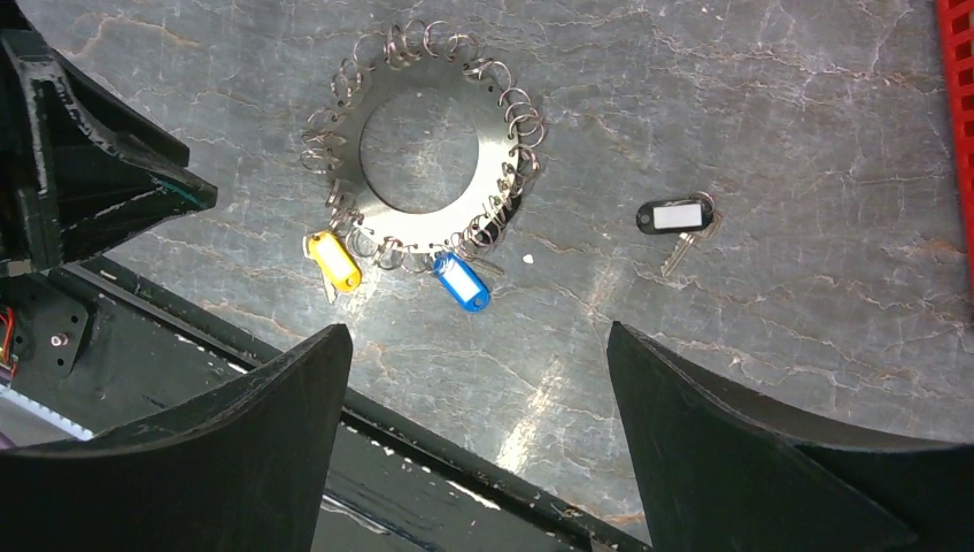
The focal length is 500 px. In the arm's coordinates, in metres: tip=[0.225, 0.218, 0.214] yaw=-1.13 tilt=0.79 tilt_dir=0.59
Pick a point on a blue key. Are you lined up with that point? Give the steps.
Blue key: at (455, 275)
Where the gripper would land if it went straight down: (522, 272)
Gap right in the image ≈ -0.047 m
Gap up in the image ≈ -0.002 m
Image right, in the arm's axes = (cos(yaw), sin(yaw)) = (cos(-1.13), sin(-1.13)) = (0.427, -0.904)
Image up, in the arm's axes = (-sin(yaw), cos(yaw)) = (0.904, 0.427)
Move = gap right * image right + gap up * image up = -0.047 * (0.427, -0.904) + (-0.002) * (0.904, 0.427) = (-0.022, 0.042) m
Target = tip + move = (0.225, 0.218) + (-0.022, 0.042) = (0.203, 0.260) m
Length of the move = sqrt((-0.022)^2 + 0.042^2) = 0.047 m
Lined up (within 0.02 m)? 0.047 >= 0.02, so no
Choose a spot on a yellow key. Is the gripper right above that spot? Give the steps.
Yellow key: at (323, 246)
Where the gripper would land if it went straight down: (522, 272)
Gap right in the image ≈ -0.144 m
Gap up in the image ≈ 0.018 m
Image right, in the arm's axes = (cos(yaw), sin(yaw)) = (cos(-1.13), sin(-1.13)) = (0.427, -0.904)
Image up, in the arm's axes = (-sin(yaw), cos(yaw)) = (0.904, 0.427)
Move = gap right * image right + gap up * image up = -0.144 * (0.427, -0.904) + 0.018 * (0.904, 0.427) = (-0.045, 0.138) m
Target = tip + move = (0.225, 0.218) + (-0.045, 0.138) = (0.180, 0.356) m
Length of the move = sqrt((-0.045)^2 + 0.138^2) = 0.145 m
Lined up (within 0.02 m)? 0.145 >= 0.02, so no
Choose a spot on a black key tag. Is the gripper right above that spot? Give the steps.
Black key tag: at (678, 215)
Where the gripper would land if it went straight down: (522, 272)
Gap right in the image ≈ 0.103 m
Gap up in the image ≈ 0.039 m
Image right, in the arm's axes = (cos(yaw), sin(yaw)) = (cos(-1.13), sin(-1.13)) = (0.427, -0.904)
Image up, in the arm's axes = (-sin(yaw), cos(yaw)) = (0.904, 0.427)
Move = gap right * image right + gap up * image up = 0.103 * (0.427, -0.904) + 0.039 * (0.904, 0.427) = (0.079, -0.076) m
Target = tip + move = (0.225, 0.218) + (0.079, -0.076) = (0.304, 0.142) m
Length of the move = sqrt(0.079^2 + (-0.076)^2) = 0.110 m
Lined up (within 0.02 m)? 0.110 >= 0.02, so no
